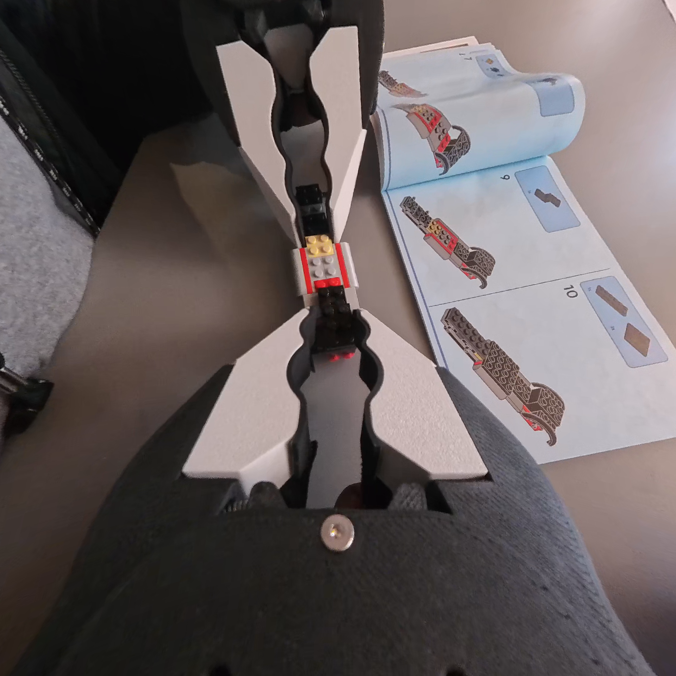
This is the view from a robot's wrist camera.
- What's the distance to the surface at 661,342 from the camera position? (in centimetres)
= 15.8
- In terms of distance to the camera, which is greater: the surface at 300,661 or the surface at 330,461?
= surface at 330,461
- Given 2.6 centimeters, is the surface at 163,564 nearer the camera than that?
= No.
- From where the camera sits, does the surface at 498,223 lie nearer than the surface at 114,470?
= No.
- How far is the surface at 498,223 from the surface at 300,661? (in centimetres)
= 22.9
- Measure the surface at 657,218 to the surface at 330,461, straight line. (in centimetres)
= 26.1
